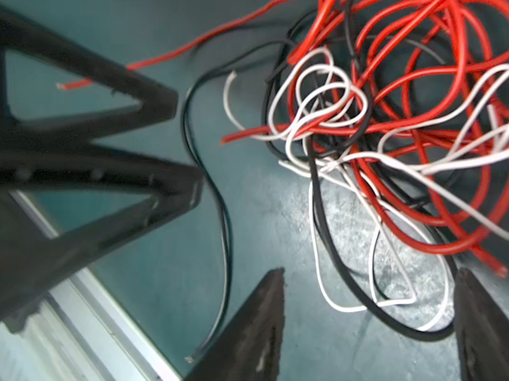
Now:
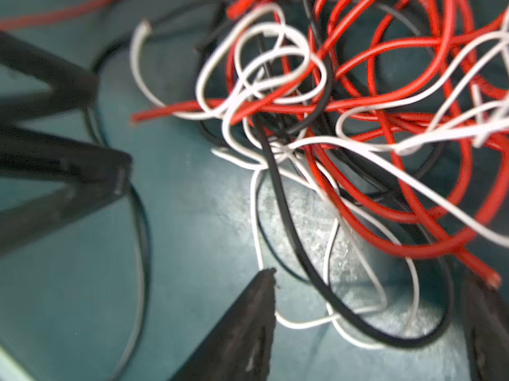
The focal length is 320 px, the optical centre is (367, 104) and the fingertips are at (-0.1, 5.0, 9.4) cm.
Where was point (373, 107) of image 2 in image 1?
[407, 128]
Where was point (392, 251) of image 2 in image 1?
[422, 249]
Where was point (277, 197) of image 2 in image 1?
[317, 204]
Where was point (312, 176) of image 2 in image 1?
[356, 184]
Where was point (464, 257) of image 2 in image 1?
[479, 254]
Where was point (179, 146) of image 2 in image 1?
[253, 160]
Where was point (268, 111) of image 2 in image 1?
[321, 132]
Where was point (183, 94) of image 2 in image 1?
[257, 120]
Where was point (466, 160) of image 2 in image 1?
[485, 170]
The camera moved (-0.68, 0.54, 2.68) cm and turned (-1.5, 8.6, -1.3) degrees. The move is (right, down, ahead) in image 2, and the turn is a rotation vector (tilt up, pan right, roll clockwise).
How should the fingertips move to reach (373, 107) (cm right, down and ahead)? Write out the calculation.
Same point in image 1: (407, 128)
Lens distortion: small
Corrected for the turn = (407, 128) rotated by (1.5, -8.6, 1.3) degrees = (358, 120)
Parallax in x = 358 - 373 = -15 px
Pixels from centre = 358 - 367 = -9 px
Depth = (focal length * move right - pixels from centre * move ahead) / parallax = (320 * (-0.68) - (-9) * 2.68) / (-15) = (-217.6 - (-24.12)) / (-15) = -193.48 / (-15) = 12.9 cm
Right of the camera = (x - centre x) * depth / focal length = (373 - 367) * 12.9 / 320 = 0.2 cm
Down from the camera = (y - centre y) * depth / focal length = (107 - 104) * 12.9 / 320 = 0.1 cm
Offset = (right, down, depth) - fingertips = (0.2, 0.1, 12.9) - (-0.1, 5.0, 9.4) = (0.3, -4.9, 3.5) cm
Between the fingers? no
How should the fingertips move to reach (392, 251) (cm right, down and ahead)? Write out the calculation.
Same point in image 1: (422, 249)
Lens distortion: small
Corrected for the turn = (422, 249) rotated by (1.5, -8.6, 1.3) degrees = (370, 238)
Parallax in x = 370 - 392 = -22 px
Pixels from centre = 370 - 367 = 3 px
Depth = (focal length * move right - pixels from centre * move ahead) / parallax = (320 * (-0.68) - 3 * 2.68) / (-22) = (-217.6 - 8.04) / (-22) = -225.64 / (-22) = 10.3 cm
Right of the camera ≈ 0.8 cm
Down from the camera ≈ 4.4 cm
Offset = (right, down, depth) - fingertips = (0.8, 4.4, 10.3) - (-0.1, 5.0, 9.4) = (0.9, -0.6, 0.9) cm
Between the fingers? maybe
